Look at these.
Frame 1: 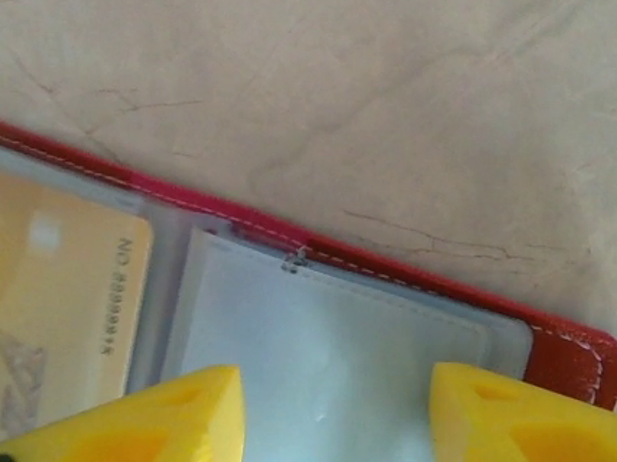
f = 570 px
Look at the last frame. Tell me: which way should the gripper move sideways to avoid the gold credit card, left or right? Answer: right
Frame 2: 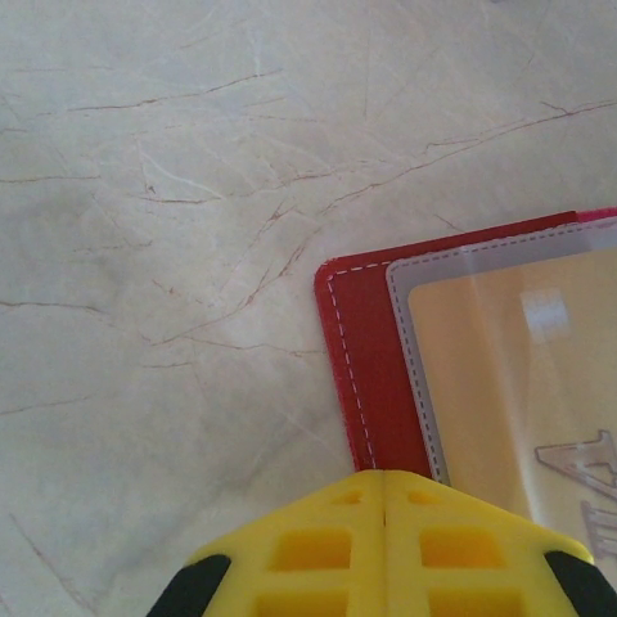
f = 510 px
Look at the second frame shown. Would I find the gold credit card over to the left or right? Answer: right
